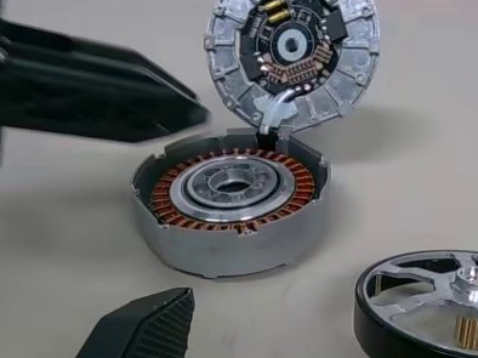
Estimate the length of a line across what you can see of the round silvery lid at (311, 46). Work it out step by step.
Real span ≈ 9.1 cm
Opposite edges: (204, 46), (379, 46)
Apparent span = 379 − 204 = 175 px
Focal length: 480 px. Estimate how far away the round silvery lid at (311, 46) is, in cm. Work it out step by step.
Distance from the camera = focal length × real span / apparent span = 480 × 9.1 / 175 = 25.0 cm
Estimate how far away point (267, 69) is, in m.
0.254
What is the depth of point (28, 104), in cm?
16.4
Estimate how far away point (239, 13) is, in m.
0.243
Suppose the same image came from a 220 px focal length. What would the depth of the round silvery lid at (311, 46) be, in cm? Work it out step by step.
Distance from the camera = focal length × real span / apparent span = 220 × 9.1 / 175 = 11.4 cm
